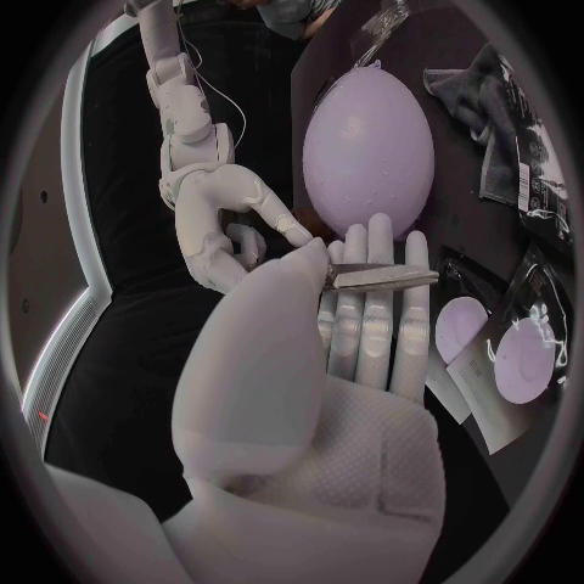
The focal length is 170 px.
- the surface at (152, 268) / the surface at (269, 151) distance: 116.5 cm
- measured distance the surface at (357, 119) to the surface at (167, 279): 140.7 cm
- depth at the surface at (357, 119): 10.1 cm
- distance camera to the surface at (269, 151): 103.2 cm
